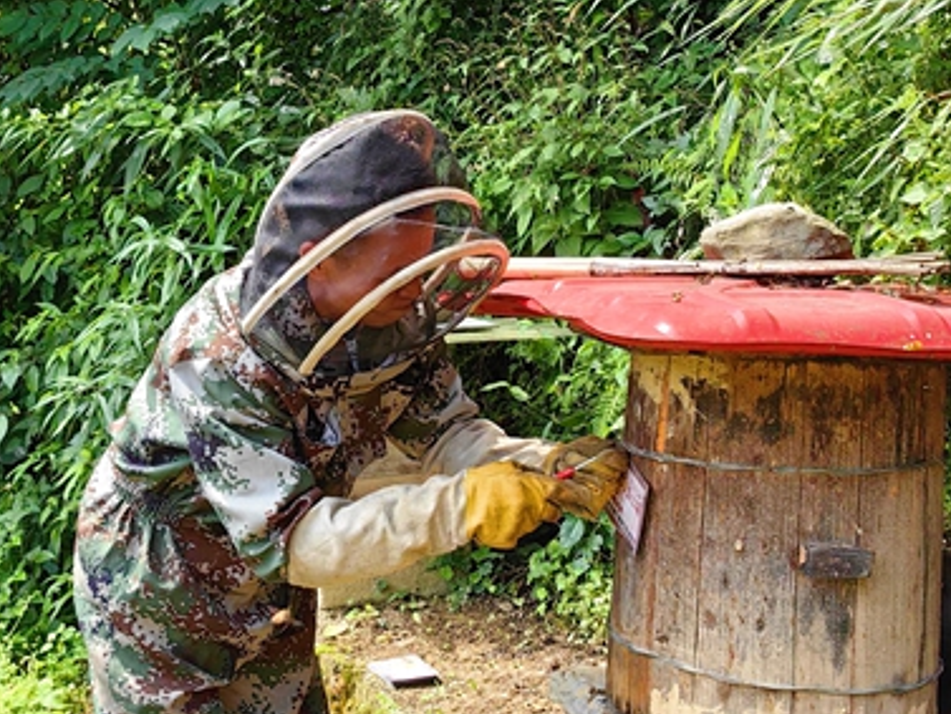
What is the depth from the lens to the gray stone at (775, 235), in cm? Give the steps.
Opposite edges: (698, 242), (851, 240)
Actual size parallel to the image plane ≈ 30.9 cm
Size in the image = √((851 − 698)² + (242 − 240)²) = 153 px
Focal length ≈ 1250 px
Depth = focal length × actual size / size in the image = 1250 × 30.9 / 153 = 252.5 cm
